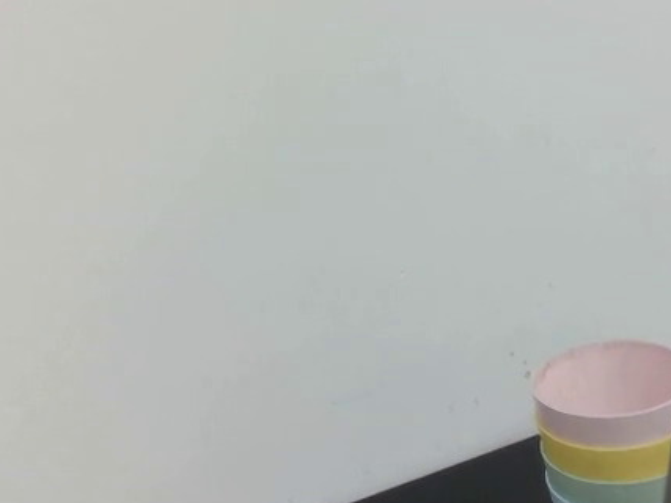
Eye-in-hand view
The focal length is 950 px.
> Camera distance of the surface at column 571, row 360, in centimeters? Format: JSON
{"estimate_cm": 48.9}
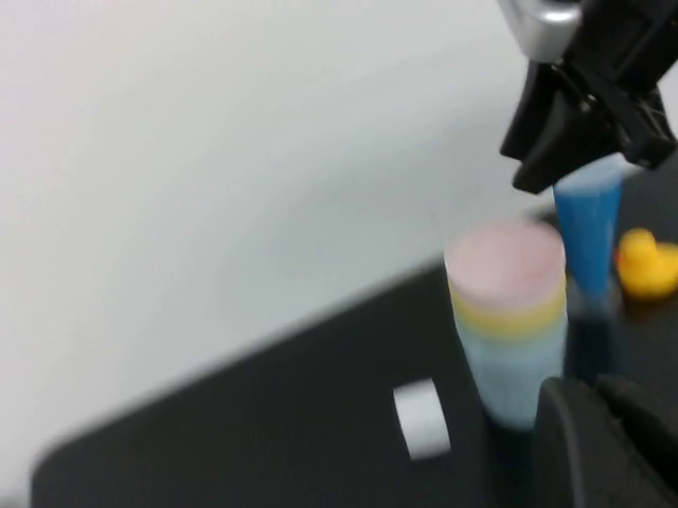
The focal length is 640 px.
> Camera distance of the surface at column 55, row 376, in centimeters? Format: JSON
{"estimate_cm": 59.9}
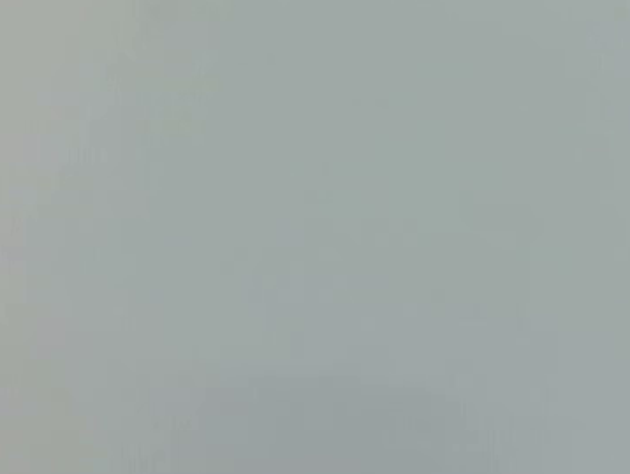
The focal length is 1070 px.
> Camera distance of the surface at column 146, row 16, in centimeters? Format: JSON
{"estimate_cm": 31.3}
